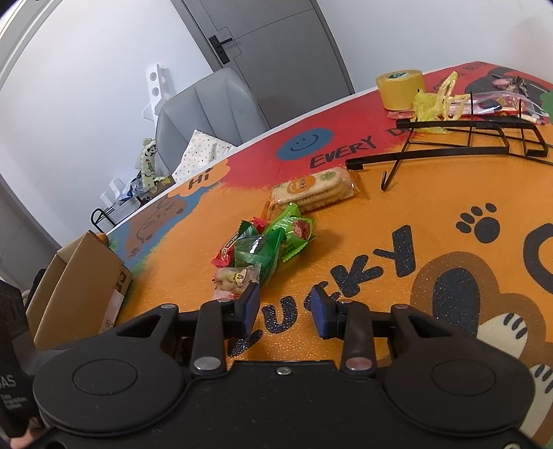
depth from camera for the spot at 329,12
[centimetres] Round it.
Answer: 124 centimetres
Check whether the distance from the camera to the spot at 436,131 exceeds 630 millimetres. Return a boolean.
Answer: false
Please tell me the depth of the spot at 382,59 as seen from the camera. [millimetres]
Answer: 1038 millimetres
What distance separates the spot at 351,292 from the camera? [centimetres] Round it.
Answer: 19 centimetres
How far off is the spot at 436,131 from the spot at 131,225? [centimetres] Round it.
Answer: 59 centimetres
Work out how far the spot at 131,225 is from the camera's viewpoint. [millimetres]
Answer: 506 millimetres
